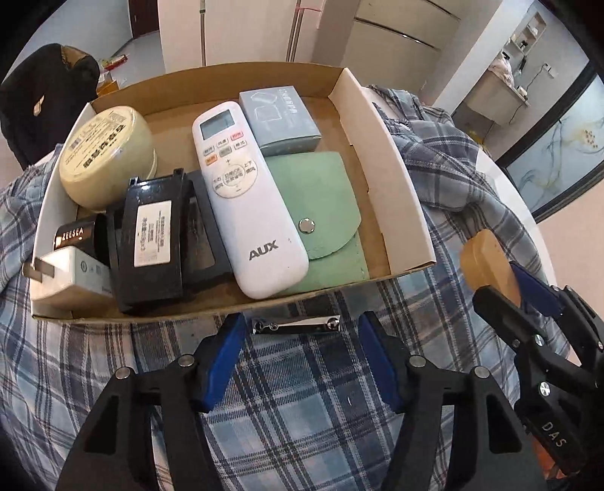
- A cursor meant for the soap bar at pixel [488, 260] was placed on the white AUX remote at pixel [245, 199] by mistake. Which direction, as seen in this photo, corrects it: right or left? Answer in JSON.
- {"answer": "right"}
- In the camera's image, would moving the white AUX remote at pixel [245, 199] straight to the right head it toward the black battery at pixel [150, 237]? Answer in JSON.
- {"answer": "no"}
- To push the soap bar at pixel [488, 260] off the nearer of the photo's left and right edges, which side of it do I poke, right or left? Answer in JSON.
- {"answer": "left"}
